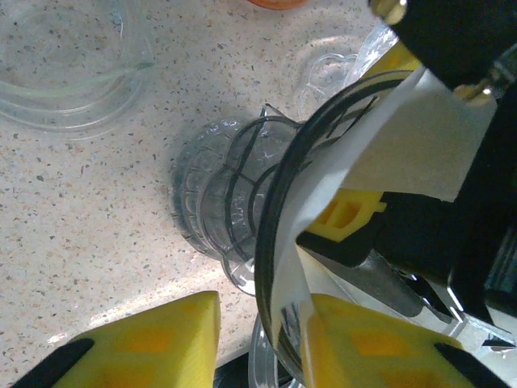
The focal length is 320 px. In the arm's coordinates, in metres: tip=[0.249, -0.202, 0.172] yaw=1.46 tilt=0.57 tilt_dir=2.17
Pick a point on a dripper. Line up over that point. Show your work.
Dripper: pixel (268, 243)
Going straight down, the gripper lands at: (262, 309)
Error right in the image ≈ -0.005 m
Error up in the image ≈ 0.024 m
Image right, in the arm's axes = (cos(yaw), sin(yaw)) = (cos(1.46), sin(1.46)) = (0.111, 0.994)
Image up, in the arm's axes = (-sin(yaw), cos(yaw)) = (-0.994, 0.111)
Move = error right × image right + error up × image up = -0.005 × (0.111, 0.994) + 0.024 × (-0.994, 0.111) = (-0.024, -0.002) m
Goal = tip + move = (0.249, -0.202) + (-0.024, -0.002) = (0.225, -0.204) m
Length of the move = √((-0.024)² + (-0.002)²) = 0.024 m
Lined up to begin with (within 0.02 m)? 0.024 ≥ 0.02, so no
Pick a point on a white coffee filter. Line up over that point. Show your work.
White coffee filter: pixel (419, 137)
Going straight down, the gripper lands at: (262, 309)
Error right in the image ≈ 0.030 m
Error up in the image ≈ 0.050 m
Image right, in the arm's axes = (cos(yaw), sin(yaw)) = (cos(1.46), sin(1.46)) = (0.111, 0.994)
Image up, in the arm's axes = (-sin(yaw), cos(yaw)) = (-0.994, 0.111)
Move = error right × image right + error up × image up = 0.030 × (0.111, 0.994) + 0.050 × (-0.994, 0.111) = (-0.046, 0.035) m
Goal = tip + move = (0.249, -0.202) + (-0.046, 0.035) = (0.203, -0.167) m
Length of the move = √((-0.046)² + 0.035²) = 0.058 m
Lined up to begin with (within 0.02 m)? 0.058 ≥ 0.02, so no
